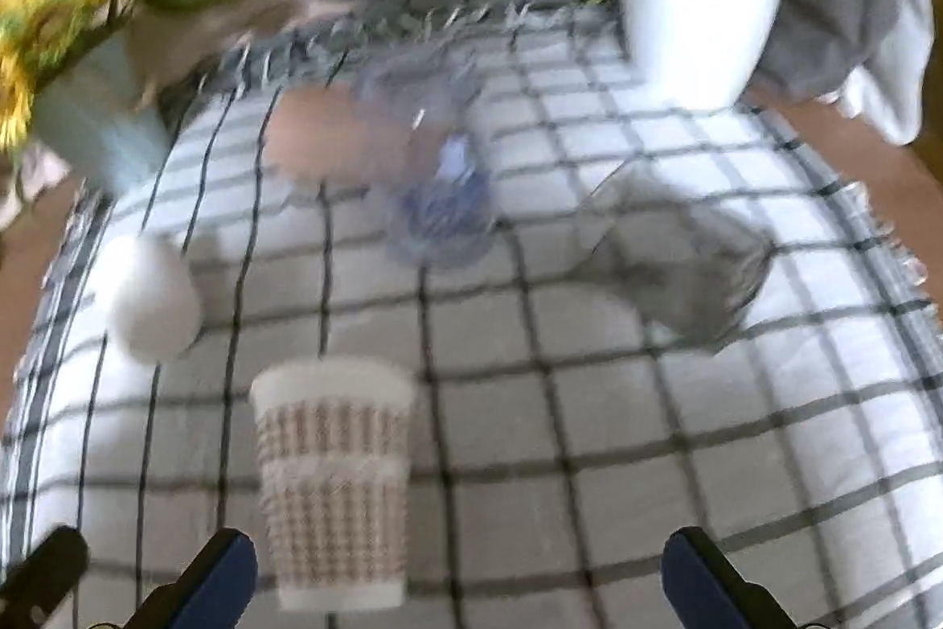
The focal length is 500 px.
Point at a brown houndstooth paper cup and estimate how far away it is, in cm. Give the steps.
Location: (332, 419)
Endpoints: (262, 484), (407, 484)
Apparent size = 407 - 262 = 145 px
Actual size ≈ 5.8 cm
Distance from the camera = focal length * actual size / apparent size = 500 * 5.8 / 145 = 20.0 cm
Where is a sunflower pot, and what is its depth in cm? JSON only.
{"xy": [91, 114], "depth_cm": 29.7}
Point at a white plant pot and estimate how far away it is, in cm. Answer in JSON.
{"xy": [699, 5], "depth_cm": 24.9}
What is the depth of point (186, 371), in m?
0.275
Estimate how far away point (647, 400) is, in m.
0.231
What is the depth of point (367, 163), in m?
0.222
